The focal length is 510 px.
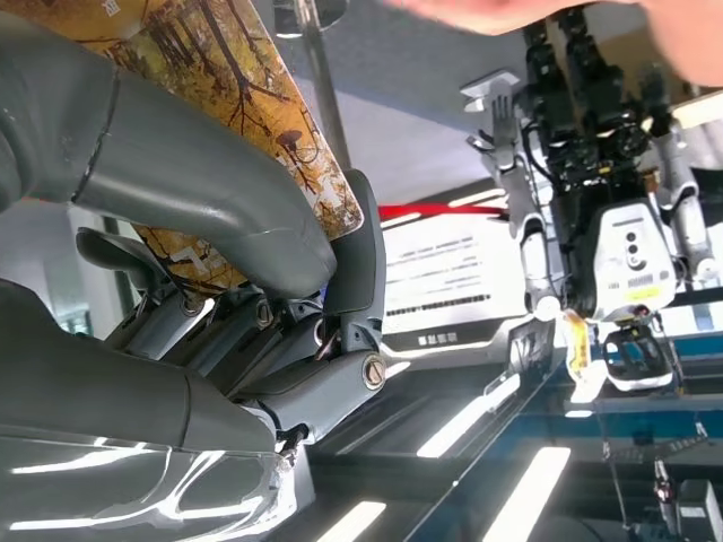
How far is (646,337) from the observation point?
250.4 cm

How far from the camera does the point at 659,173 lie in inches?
95.83

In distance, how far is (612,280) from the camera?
2.279 meters

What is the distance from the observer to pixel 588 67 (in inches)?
87.29

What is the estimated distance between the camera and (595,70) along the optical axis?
2225 millimetres

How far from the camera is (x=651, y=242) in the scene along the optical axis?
227.6 cm

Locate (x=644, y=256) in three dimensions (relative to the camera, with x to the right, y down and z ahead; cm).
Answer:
(124.9, -6.3, 228.5)

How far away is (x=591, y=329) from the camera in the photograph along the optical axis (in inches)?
100.07

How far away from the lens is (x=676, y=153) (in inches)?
93.91

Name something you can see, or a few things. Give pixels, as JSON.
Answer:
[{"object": "room key card", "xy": [233, 79]}]
